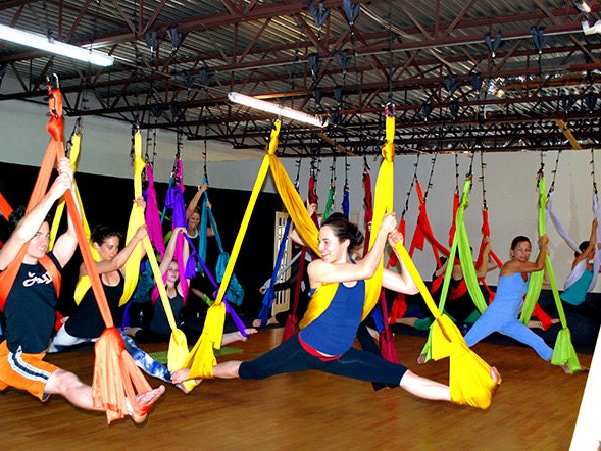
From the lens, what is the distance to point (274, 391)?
542 cm

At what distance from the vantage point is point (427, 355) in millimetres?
6572

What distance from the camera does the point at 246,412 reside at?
467 cm

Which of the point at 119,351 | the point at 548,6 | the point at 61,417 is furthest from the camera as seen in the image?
the point at 548,6

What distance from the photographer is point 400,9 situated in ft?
26.7

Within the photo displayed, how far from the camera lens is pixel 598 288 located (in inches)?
411

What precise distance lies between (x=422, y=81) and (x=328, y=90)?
5.31 feet

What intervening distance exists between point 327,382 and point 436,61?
5.80 m

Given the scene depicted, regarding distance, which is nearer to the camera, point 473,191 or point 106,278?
point 106,278

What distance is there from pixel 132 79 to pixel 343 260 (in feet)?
25.4

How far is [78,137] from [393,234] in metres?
1.96

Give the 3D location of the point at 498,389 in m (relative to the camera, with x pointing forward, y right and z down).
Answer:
(6.11, 1.70, 1.41)

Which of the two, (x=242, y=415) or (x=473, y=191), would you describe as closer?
(x=242, y=415)

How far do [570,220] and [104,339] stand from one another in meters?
9.31

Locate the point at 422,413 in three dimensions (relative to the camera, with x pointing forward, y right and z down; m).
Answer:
(4.94, 0.85, 1.32)

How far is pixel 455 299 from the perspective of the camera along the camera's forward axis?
8829mm

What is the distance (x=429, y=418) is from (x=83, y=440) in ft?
7.58

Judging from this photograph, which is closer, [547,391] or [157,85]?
[547,391]

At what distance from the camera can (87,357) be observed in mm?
6414

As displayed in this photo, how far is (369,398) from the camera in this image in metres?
5.35

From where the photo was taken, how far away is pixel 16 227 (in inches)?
133

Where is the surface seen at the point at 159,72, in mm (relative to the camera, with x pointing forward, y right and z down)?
(9663, -1971, -2136)

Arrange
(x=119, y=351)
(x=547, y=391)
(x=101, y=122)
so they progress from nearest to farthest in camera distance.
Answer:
1. (x=119, y=351)
2. (x=547, y=391)
3. (x=101, y=122)
